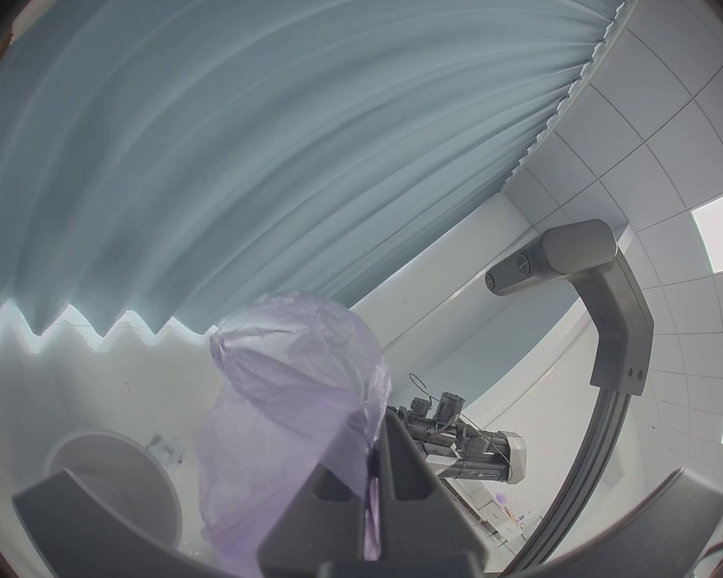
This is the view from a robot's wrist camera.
Q: Find which of the point at <475, 124> and the point at <464, 235> lies farther from the camera.
A: point at <464, 235>
Q: The point at <339, 293> is how far from the camera (centimetres)? Round it. Number only.
A: 170
Q: Between the point at <418, 268> and the point at <345, 90>, which is further from where the shot was taken?
A: point at <418, 268>
Q: What is the depth value of the point at <464, 305> (centimetres)? Round it. Number only.
A: 217
Q: Would you say the point at <400, 282> lies more than 400 cm from where the camera is?
A: No
Q: how far is the point at <345, 90> from the point at <400, 282> in real life
Answer in centimetres. Round it. Number only.
A: 194
